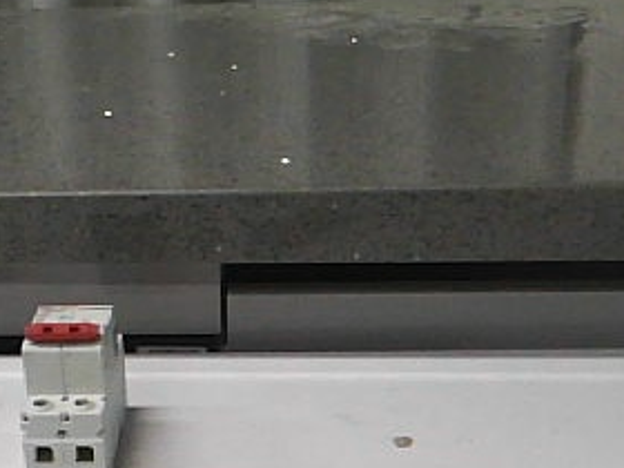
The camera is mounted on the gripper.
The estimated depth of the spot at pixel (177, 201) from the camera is 55 centimetres.
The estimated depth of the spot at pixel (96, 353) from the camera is 45 centimetres.
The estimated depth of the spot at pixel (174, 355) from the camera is 59 centimetres.
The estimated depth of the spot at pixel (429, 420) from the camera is 53 centimetres.
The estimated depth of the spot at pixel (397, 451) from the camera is 50 centimetres.
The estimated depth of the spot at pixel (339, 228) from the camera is 56 centimetres.
